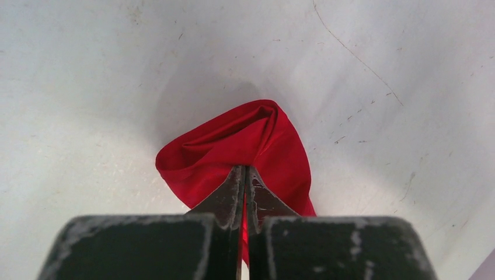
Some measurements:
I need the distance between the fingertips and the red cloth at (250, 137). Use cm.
about 2.1 cm
